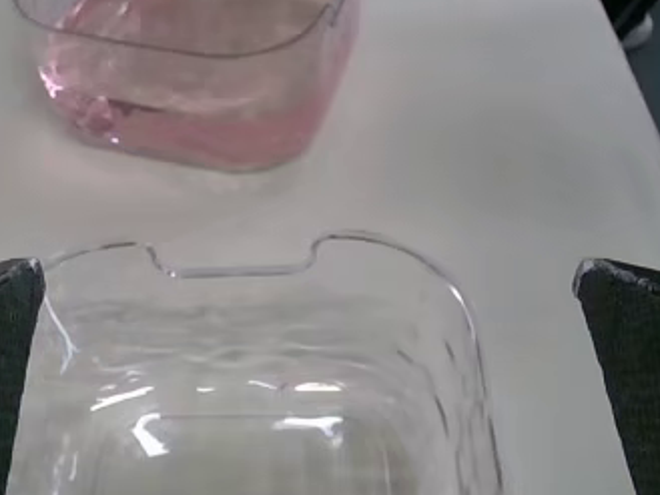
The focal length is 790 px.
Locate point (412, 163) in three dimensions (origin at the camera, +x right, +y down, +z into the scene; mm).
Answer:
(38, -40, 379)

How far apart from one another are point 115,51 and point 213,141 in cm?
5.9

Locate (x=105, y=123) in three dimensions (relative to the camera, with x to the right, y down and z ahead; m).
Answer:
(-0.109, -0.061, 0.370)

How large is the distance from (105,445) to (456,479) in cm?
12.6

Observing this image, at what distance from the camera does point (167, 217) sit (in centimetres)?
35.5

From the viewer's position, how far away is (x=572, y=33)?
1.474 feet

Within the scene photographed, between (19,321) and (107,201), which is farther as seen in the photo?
(107,201)

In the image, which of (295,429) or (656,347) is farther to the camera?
(295,429)

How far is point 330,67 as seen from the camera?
366mm

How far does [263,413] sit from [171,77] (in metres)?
0.144

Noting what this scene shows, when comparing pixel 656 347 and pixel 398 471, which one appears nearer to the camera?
pixel 656 347

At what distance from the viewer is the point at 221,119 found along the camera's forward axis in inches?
13.36

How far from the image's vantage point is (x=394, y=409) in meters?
0.300

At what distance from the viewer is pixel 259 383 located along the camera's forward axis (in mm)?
301

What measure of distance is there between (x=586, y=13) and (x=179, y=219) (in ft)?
0.877

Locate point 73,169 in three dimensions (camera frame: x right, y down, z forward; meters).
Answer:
(-0.125, -0.039, 0.373)

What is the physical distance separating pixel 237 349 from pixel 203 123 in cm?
10.4

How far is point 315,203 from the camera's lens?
36.2cm

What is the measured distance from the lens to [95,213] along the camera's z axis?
1.167ft

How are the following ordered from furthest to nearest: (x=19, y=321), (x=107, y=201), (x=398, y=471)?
(x=107, y=201), (x=398, y=471), (x=19, y=321)

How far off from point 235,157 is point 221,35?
3.56 inches

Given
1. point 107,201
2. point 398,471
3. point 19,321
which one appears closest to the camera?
point 19,321

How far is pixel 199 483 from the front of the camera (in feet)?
0.911
